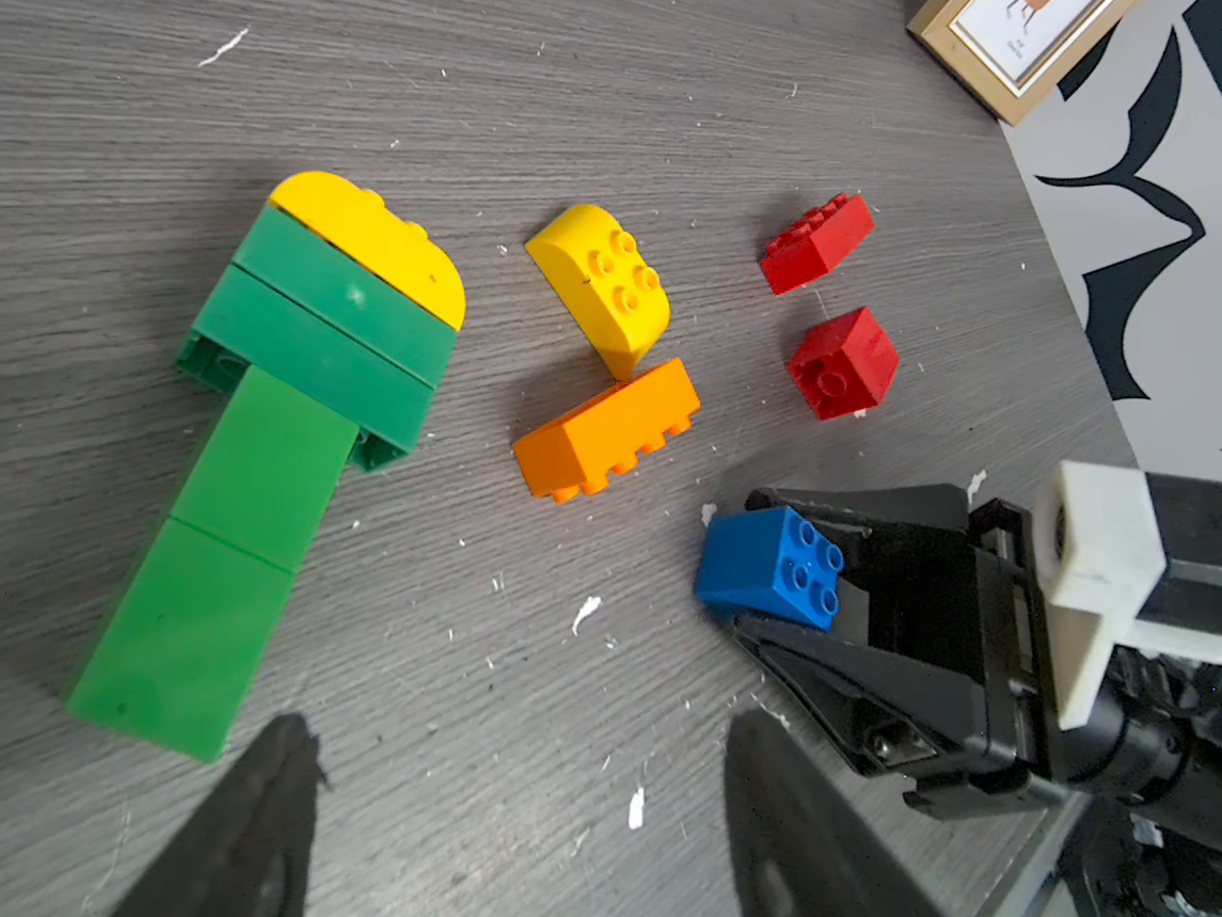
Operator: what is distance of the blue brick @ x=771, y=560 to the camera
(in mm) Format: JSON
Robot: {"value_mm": 256}
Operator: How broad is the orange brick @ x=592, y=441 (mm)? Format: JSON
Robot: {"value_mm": 25}
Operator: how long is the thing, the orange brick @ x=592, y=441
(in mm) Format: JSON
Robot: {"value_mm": 69}
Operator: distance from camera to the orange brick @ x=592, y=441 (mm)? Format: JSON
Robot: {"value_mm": 228}
